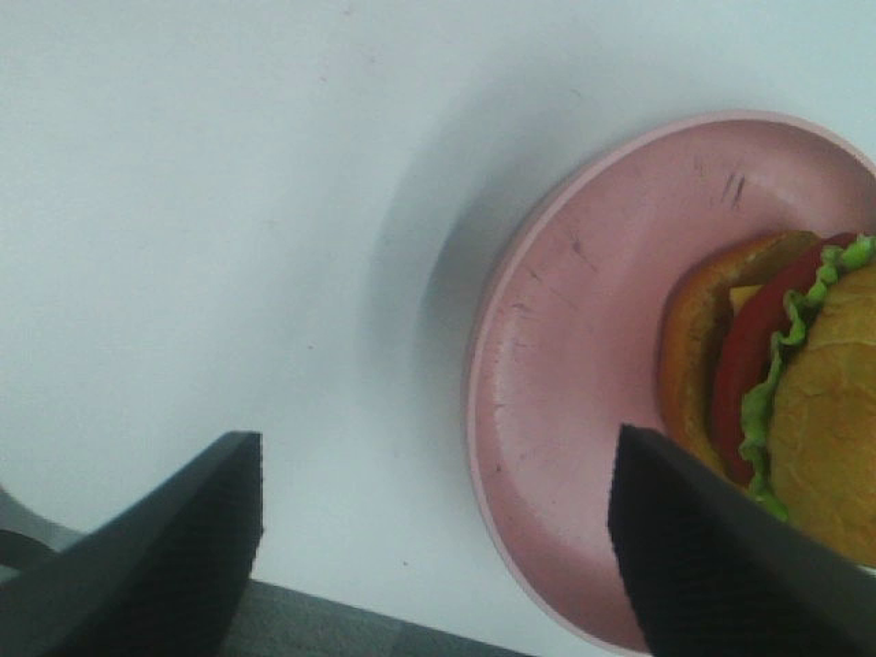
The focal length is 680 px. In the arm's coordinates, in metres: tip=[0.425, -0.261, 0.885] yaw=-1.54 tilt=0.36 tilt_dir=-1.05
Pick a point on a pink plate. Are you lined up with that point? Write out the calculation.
Pink plate: at (564, 348)
Going straight down, the gripper lands at: (313, 322)
Gap right in the picture: about 0.096 m
Gap up in the picture: about -0.015 m
Picture right, in the arm's axes = (cos(yaw), sin(yaw)) = (cos(-1.54), sin(-1.54)) = (0.031, -1.000)
Picture up, in the arm's axes = (-sin(yaw), cos(yaw)) = (1.000, 0.031)
Move = gap right * picture right + gap up * picture up = 0.096 * (0.031, -1.000) + (-0.015) * (1.000, 0.031) = (-0.012, -0.096) m
Goal = tip + move = (0.425, -0.261) + (-0.012, -0.096) = (0.413, -0.357) m
Distance to move = sqrt((-0.012)^2 + (-0.096)^2) = 0.097 m
Lined up (within 0.02 m)? 0.097 >= 0.02, so no
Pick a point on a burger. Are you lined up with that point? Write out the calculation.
Burger: at (768, 370)
Going straight down, the gripper lands at: (313, 322)
Gap right in the picture: about 0.138 m
Gap up in the picture: about -0.010 m
Picture right, in the arm's axes = (cos(yaw), sin(yaw)) = (cos(-1.54), sin(-1.54)) = (0.031, -1.000)
Picture up, in the arm's axes = (-sin(yaw), cos(yaw)) = (1.000, 0.031)
Move = gap right * picture right + gap up * picture up = 0.138 * (0.031, -1.000) + (-0.010) * (1.000, 0.031) = (-0.006, -0.138) m
Goal = tip + move = (0.425, -0.261) + (-0.006, -0.138) = (0.419, -0.399) m
Distance to move = sqrt((-0.006)^2 + (-0.138)^2) = 0.138 m
Lined up (within 0.02 m)? 0.138 >= 0.02, so no
